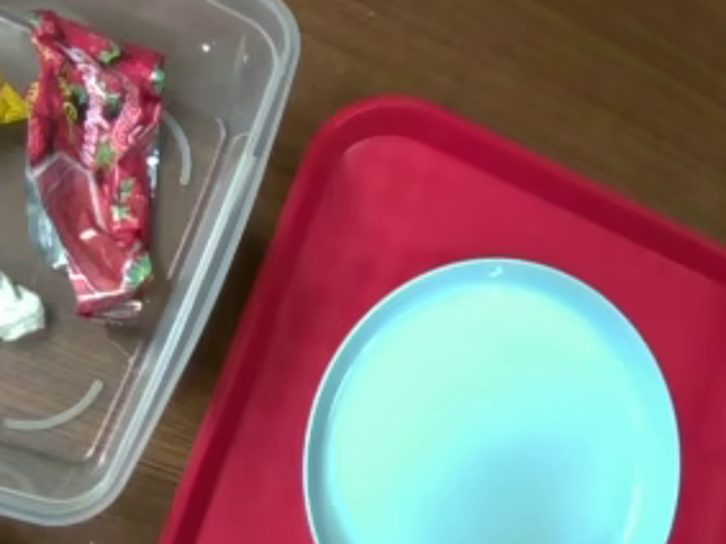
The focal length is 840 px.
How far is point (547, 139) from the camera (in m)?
0.428
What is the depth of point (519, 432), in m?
0.399
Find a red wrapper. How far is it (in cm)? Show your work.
Location: (96, 91)
Endpoints: (81, 315), (99, 33)
Size in the image = √((99 - 81)² + (315 - 33)²) = 283 px
True size ≈ 10.9 cm
Depth = focal length · true size / size in the image = 840 · 10.9 / 283 = 32.4 cm
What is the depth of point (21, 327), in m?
0.319
